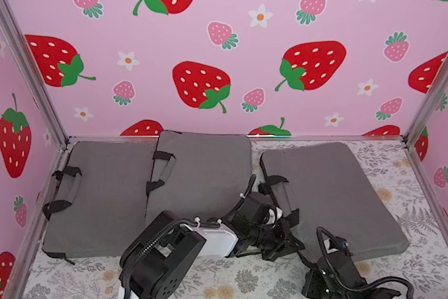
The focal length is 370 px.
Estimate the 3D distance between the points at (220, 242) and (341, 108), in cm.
70.4
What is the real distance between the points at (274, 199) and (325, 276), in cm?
35.9
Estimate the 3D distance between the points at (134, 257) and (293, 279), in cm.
48.4
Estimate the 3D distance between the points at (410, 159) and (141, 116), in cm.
90.4
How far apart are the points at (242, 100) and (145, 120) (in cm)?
33.1
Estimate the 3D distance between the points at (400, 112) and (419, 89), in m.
0.097
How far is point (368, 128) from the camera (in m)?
1.271
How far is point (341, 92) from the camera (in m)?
1.137
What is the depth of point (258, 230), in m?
0.877
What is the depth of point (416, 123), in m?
1.209
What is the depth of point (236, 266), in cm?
94.8
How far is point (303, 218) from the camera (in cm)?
98.0
